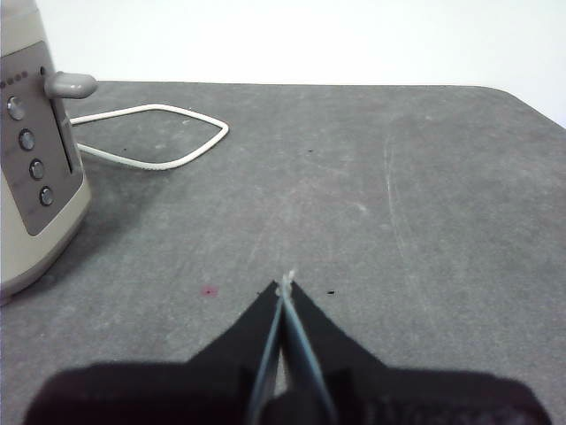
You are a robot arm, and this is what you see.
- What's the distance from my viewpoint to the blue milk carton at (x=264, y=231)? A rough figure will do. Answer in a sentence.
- I can't spot any blue milk carton.
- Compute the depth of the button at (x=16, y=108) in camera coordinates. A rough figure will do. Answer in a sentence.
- The button at (x=16, y=108) sits about 240 mm away.
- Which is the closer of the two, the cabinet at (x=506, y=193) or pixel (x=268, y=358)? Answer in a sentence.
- No cabinet in view, so I can't say.
